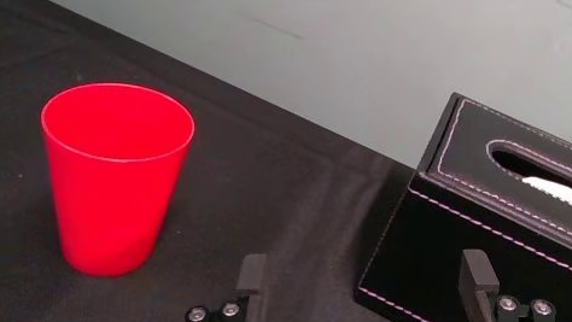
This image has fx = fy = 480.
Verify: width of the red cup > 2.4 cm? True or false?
true
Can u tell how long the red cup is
approx. 9.4 cm
